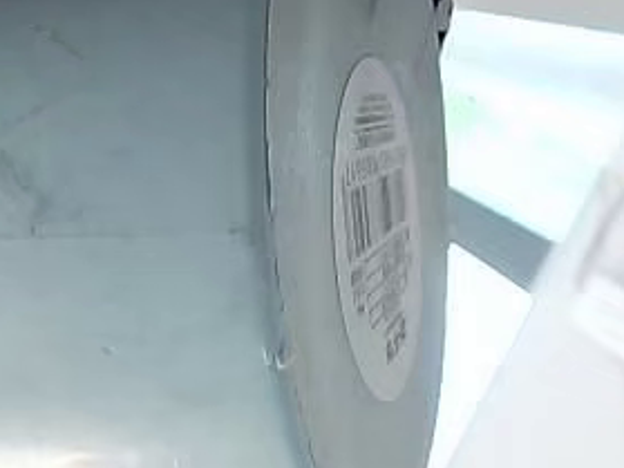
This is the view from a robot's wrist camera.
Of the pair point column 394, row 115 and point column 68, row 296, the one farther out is point column 394, row 115.
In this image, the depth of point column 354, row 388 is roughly 7.4 centimetres.
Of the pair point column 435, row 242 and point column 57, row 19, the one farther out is point column 435, row 242.
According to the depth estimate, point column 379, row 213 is 8.3 centimetres from the camera.
